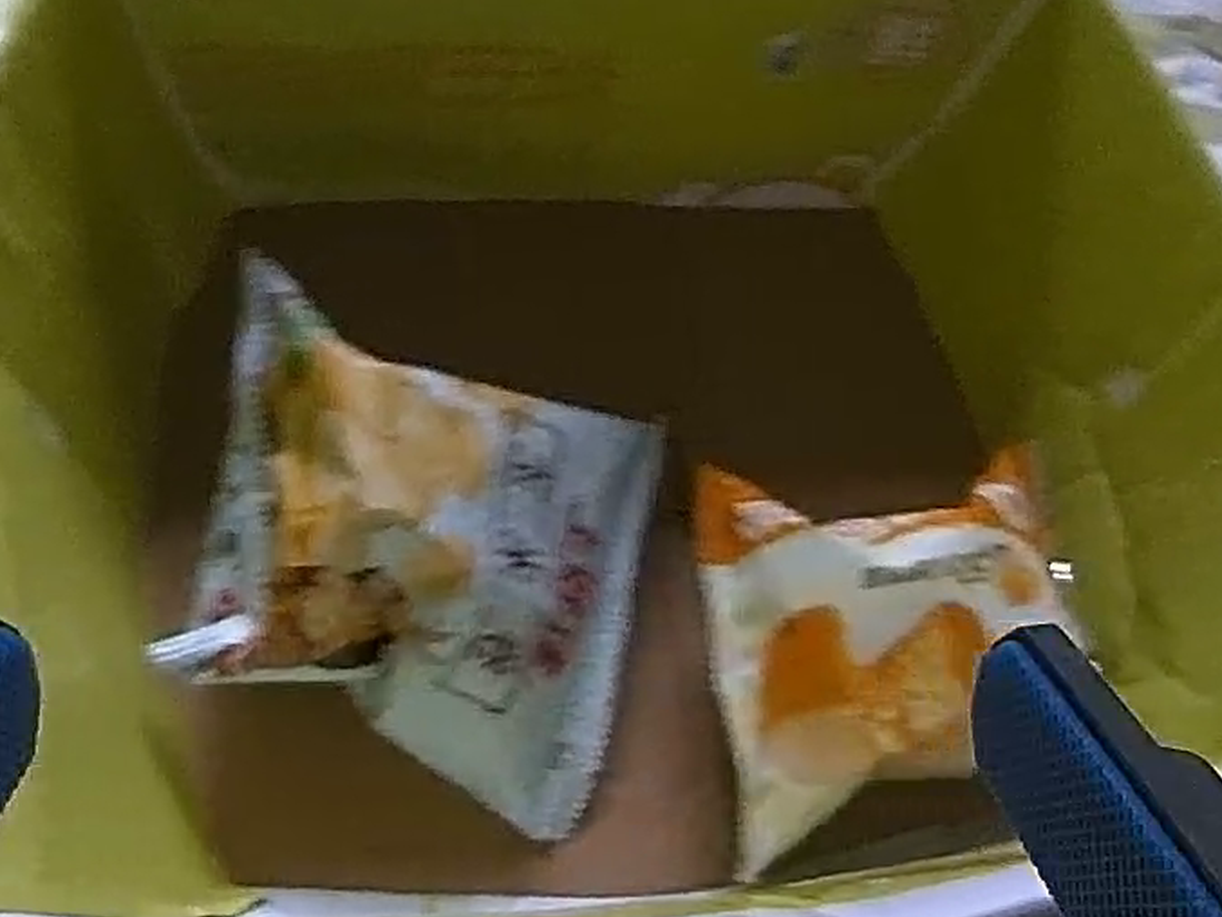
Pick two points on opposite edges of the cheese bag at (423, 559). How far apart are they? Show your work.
Actual span ≈ 10.0 cm
Endpoints: (223, 473), (623, 646)
Span in the image = √((623 - 223)² + (646 - 473)²) = 436 px
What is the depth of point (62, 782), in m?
0.176
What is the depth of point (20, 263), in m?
0.217
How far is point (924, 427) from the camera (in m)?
0.313
